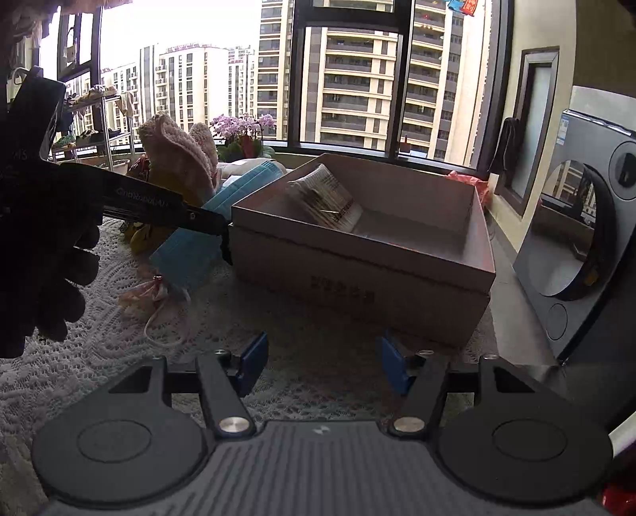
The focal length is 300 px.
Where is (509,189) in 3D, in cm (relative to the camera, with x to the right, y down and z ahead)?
(113.1, -46.4, 147.3)

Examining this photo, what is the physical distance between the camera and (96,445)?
0.129ft

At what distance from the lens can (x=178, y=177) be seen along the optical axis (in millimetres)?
255

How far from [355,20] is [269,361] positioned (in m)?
2.033

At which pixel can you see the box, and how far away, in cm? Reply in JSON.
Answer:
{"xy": [358, 274], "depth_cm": 19.3}

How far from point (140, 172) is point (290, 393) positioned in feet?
1.048

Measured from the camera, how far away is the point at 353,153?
188.8cm

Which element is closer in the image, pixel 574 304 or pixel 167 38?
pixel 574 304

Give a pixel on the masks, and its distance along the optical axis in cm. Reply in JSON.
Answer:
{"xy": [191, 254], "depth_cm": 21.2}

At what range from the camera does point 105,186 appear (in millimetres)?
121

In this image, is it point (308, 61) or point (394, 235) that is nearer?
point (394, 235)

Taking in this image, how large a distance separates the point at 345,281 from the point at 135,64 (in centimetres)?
274.9

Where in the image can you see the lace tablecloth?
(119,357)

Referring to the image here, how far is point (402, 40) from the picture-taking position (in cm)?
141.4

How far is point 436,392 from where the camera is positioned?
0.243 ft

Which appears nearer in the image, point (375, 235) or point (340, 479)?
point (340, 479)

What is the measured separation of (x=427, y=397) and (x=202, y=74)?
2.412m

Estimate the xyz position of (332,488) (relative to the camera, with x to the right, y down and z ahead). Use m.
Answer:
(0.002, 0.037, 0.040)

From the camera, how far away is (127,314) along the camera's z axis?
19.5cm

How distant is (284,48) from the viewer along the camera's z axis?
5.205 feet
